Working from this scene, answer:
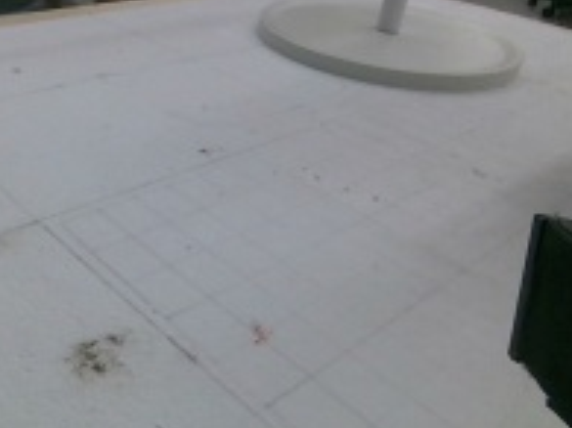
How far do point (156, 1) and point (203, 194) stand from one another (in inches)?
14.31

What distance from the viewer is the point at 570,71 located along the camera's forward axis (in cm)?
56.6

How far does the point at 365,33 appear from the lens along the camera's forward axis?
0.540m

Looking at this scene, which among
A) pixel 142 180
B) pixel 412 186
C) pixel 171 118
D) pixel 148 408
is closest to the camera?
pixel 148 408

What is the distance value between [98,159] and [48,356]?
0.452 ft

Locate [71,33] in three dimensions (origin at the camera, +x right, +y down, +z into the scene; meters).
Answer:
(-0.167, -0.142, 0.477)

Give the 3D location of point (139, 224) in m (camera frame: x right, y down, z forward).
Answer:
(-0.063, 0.004, 0.266)

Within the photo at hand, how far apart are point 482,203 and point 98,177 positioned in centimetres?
18.9

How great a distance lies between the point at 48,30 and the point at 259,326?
0.355 m

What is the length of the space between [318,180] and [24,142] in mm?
152

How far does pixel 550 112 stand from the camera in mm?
472

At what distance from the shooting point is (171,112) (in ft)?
1.221

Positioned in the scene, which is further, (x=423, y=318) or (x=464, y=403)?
(x=423, y=318)

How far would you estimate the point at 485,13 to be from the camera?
2.453 ft

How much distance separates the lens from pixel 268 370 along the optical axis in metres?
0.209

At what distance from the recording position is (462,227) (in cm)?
31.2

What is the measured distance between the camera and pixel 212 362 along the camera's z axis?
207mm

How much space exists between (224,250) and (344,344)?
65mm

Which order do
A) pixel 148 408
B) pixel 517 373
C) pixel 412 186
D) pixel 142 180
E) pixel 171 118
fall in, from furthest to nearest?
1. pixel 171 118
2. pixel 412 186
3. pixel 142 180
4. pixel 517 373
5. pixel 148 408

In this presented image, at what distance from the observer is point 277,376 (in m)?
0.207

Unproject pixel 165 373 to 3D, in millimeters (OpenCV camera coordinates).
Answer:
(-38, 50, 198)

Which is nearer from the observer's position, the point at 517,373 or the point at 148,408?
the point at 148,408
